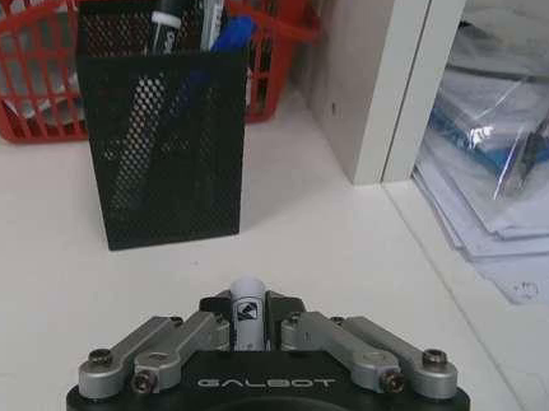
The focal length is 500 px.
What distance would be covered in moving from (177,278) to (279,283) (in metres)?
0.052

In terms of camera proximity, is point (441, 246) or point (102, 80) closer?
point (102, 80)

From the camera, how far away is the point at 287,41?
31.9 cm

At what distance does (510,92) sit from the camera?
12.27 inches

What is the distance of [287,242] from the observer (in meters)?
0.278

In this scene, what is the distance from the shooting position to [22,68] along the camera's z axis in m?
0.279

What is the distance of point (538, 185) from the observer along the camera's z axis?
305mm

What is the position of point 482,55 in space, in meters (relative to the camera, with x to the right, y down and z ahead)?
(0.146, -0.106, 0.363)

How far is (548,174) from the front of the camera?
309 millimetres

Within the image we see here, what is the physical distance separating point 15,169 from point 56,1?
0.382 feet

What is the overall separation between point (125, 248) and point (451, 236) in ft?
0.592

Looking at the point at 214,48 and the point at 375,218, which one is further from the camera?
the point at 375,218

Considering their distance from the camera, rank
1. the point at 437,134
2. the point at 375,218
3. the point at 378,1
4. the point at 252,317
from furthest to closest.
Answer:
the point at 437,134, the point at 375,218, the point at 378,1, the point at 252,317

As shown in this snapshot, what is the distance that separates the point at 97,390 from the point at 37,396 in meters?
0.109

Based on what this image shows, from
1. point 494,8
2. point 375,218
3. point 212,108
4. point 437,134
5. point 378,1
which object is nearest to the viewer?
point 212,108

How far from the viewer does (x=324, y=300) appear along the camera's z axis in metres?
0.250

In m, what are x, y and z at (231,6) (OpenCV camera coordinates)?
(-0.024, -0.110, 0.270)

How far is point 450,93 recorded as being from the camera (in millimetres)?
325

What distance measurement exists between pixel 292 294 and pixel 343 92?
0.460 feet

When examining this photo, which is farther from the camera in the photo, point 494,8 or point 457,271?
point 494,8

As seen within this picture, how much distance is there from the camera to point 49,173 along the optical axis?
0.305 m

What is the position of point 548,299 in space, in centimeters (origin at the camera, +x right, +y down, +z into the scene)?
(13.6, 4.7, 26.2)

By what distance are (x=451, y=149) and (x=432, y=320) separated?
0.400 feet
